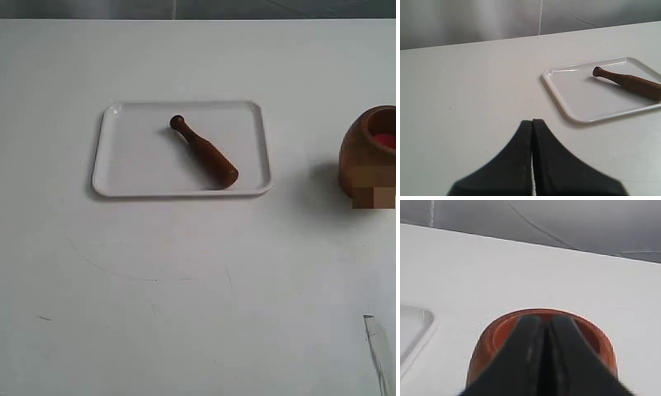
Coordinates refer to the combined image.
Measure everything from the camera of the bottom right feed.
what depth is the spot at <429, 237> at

Roughly 73.1 centimeters.

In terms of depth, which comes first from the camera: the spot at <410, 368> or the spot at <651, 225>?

The spot at <410, 368>.

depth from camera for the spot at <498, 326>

Roughly 33.4 centimeters.

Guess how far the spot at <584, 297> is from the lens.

Roughly 60.3 centimeters.

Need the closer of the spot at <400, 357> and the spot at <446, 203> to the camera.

The spot at <400, 357>.

